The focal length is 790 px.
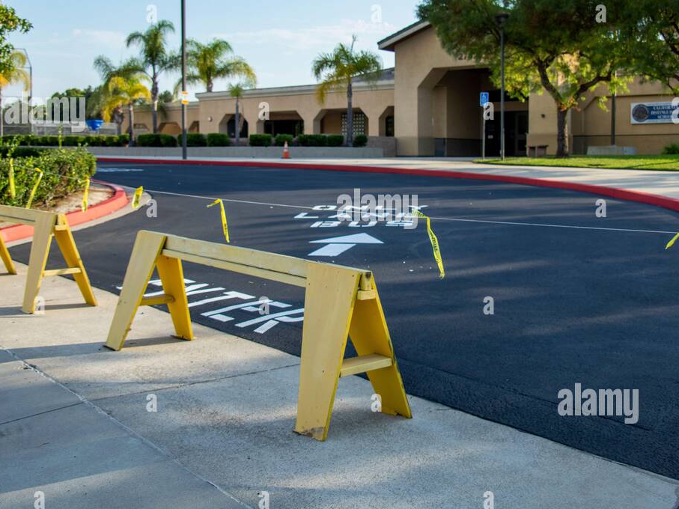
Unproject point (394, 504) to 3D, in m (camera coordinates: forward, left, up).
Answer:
(3.73, -0.26, -1.18)

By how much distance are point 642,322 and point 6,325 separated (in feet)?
19.0

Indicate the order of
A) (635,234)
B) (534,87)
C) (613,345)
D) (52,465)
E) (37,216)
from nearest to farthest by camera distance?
(52,465)
(613,345)
(37,216)
(635,234)
(534,87)

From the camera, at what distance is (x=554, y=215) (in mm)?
13755

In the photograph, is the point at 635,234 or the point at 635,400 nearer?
the point at 635,400

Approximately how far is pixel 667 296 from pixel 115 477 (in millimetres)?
5731

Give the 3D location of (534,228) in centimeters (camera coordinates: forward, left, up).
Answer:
(1228, -306, 41)

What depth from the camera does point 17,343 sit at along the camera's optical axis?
681 centimetres

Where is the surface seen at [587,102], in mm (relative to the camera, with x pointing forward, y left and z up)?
(40418, -12905, 7899)

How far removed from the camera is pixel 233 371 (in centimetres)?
595

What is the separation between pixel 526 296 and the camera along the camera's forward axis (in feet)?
26.0

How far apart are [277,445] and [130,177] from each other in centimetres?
2064

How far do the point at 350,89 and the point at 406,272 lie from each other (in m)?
34.3

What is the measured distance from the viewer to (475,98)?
46.9 metres

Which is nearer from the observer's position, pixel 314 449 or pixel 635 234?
pixel 314 449

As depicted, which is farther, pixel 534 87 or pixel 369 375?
pixel 534 87

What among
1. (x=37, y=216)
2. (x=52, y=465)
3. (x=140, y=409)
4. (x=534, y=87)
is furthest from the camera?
(x=534, y=87)

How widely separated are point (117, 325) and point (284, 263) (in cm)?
207

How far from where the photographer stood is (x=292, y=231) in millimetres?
12617

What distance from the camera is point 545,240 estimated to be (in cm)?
1113

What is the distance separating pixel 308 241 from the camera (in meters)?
11.6

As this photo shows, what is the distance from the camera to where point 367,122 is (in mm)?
50362

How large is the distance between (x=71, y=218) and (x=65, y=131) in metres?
63.4
